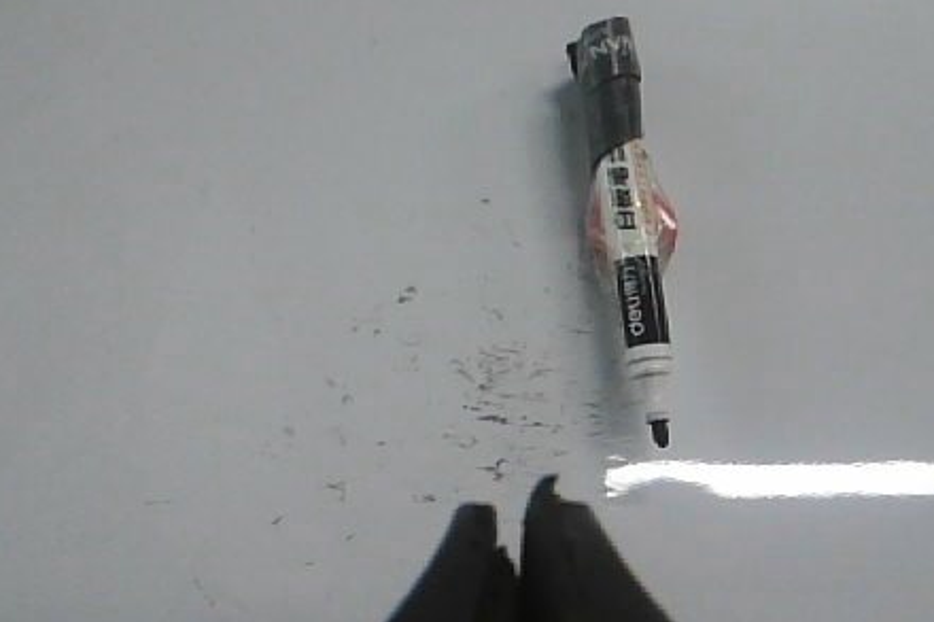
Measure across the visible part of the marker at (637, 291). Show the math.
Actual size ~ 13.5 cm
Endpoints: (609, 18), (653, 442)
Size in the image = sqrt((653 - 609)**2 + (442 - 18)**2) = 426 px
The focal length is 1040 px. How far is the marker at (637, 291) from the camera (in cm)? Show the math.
Distance from the camera = focal length * actual size / size in the image = 1040 * 13.5 / 426 = 33.0 cm
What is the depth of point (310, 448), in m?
0.334
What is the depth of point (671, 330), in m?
0.342
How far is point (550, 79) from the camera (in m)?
0.358
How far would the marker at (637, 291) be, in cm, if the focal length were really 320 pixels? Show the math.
Distance from the camera = focal length * actual size / size in the image = 320 * 13.5 / 426 = 10.1 cm
